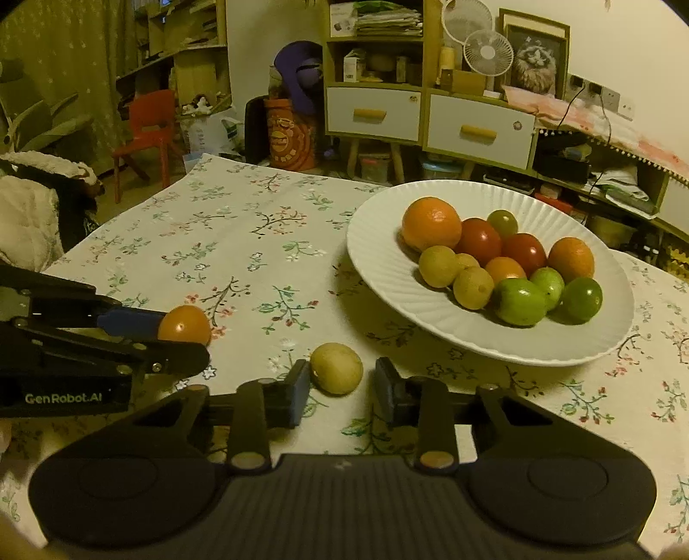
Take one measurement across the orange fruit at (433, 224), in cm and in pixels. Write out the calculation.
Physical size ≈ 4.0 cm
Edge pixels: (401, 224), (461, 224)
Size in the image = 461 - 401 = 60 px
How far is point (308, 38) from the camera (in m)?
1.142
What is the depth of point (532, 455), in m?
0.051
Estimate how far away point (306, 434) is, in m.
0.140
